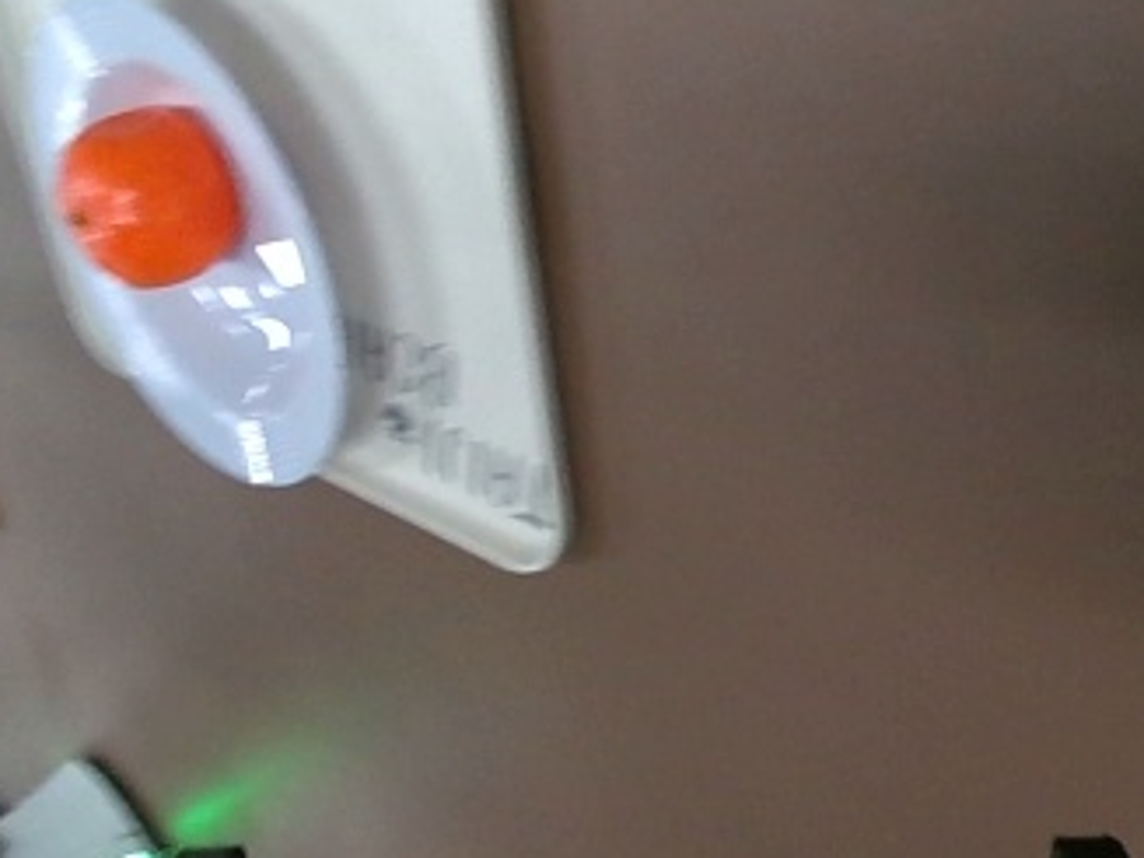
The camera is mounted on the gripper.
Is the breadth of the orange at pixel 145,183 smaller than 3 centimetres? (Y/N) N.
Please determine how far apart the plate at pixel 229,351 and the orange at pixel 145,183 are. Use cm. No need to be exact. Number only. 13
